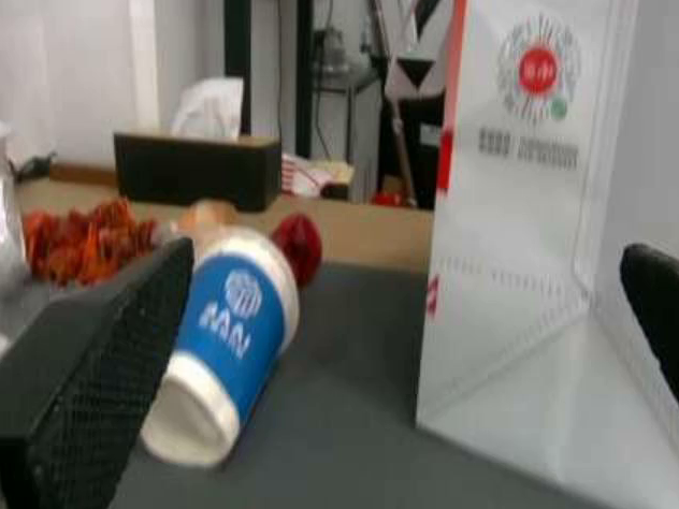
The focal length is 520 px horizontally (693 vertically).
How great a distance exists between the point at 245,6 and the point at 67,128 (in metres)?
0.34

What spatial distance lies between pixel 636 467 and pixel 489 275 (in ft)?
0.37

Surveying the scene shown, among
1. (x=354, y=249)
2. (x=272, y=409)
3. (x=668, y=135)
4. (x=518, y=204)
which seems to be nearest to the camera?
(x=668, y=135)

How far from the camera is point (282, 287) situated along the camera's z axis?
1.243ft

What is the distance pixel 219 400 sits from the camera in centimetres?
31.0

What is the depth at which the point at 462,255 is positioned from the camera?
0.32 m

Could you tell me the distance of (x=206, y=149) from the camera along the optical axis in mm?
747

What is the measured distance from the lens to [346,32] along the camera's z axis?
8.452ft

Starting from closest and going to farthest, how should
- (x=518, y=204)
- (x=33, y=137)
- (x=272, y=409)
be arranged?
(x=518, y=204) → (x=272, y=409) → (x=33, y=137)

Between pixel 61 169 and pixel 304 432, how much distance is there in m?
0.70

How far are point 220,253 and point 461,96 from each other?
186mm

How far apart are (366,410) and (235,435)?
0.10 meters

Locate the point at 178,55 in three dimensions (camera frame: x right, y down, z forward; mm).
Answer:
(-275, -257, 892)

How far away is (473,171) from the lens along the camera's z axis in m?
0.30

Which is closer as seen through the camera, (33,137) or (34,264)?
(34,264)

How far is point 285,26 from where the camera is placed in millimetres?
1337

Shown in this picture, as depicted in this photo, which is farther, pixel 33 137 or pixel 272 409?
pixel 33 137

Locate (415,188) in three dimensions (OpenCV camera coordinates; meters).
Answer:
(0.416, -0.271, 2.818)

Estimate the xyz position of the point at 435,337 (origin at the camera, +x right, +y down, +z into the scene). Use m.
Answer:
(0.062, 0.040, 0.334)

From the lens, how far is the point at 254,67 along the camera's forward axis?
1153 millimetres

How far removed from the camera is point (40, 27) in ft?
2.84

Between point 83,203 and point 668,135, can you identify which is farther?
point 83,203

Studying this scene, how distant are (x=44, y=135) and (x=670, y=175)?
95.4cm
